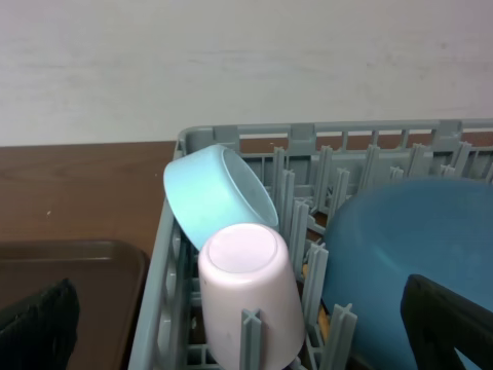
Input: Distance the end effector must still advance to draw even with the small light-blue bowl @ (x=218, y=196), in millimetres? Leave out the unit.
Output: 152
Input: which way to nudge the arm for the small light-blue bowl @ (x=218, y=196), left or right
Output: left
Input: Should the TCP slide left or right to align with the blue plate @ (x=459, y=231)?
Output: right
Input: Estimate the left/right move needed to align the gripper with the pinkish-white cup. Report lengths in millimetres.
Output: right by 8
Input: Along the gripper's pointing direction, how far is the fingertip plane from the pinkish-white cup, in millimetres? Leave out the unit.
Output: 84
Input: What distance is the blue plate @ (x=459, y=231) from the camera at, in millimetres? Leave out the unit.
Output: 224
